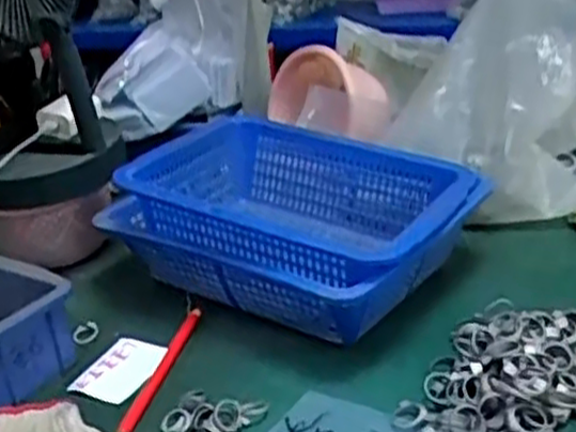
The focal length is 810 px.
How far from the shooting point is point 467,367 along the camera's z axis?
56.0 cm

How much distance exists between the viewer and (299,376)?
61.6 cm

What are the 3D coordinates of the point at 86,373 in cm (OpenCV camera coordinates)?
(-16.3, 12.7, 65.6)

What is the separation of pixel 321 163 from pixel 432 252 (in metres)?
0.210

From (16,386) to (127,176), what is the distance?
0.196 m

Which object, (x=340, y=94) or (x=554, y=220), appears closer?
(x=554, y=220)

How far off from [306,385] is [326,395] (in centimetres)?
2.5

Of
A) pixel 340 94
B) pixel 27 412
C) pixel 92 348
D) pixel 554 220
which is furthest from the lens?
pixel 340 94

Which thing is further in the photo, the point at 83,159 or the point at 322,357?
the point at 83,159

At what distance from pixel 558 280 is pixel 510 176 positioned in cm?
11.5

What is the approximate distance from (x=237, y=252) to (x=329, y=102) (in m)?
0.338

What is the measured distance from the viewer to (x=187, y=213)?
0.672m

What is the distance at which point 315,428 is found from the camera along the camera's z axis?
21.66 inches

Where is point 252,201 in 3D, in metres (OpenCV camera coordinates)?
(-0.036, -0.015, 0.840)

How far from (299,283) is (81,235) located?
0.994 feet

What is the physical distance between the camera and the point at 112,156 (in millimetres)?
819

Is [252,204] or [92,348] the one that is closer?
[92,348]

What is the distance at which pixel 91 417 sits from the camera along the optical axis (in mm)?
587

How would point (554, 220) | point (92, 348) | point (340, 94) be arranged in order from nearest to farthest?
point (92, 348) → point (554, 220) → point (340, 94)

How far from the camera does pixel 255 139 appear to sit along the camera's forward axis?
844mm

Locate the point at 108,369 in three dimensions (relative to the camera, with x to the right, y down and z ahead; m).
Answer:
(-0.145, 0.124, 0.659)

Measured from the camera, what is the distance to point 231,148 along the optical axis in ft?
2.772

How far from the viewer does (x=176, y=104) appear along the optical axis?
100.4 centimetres
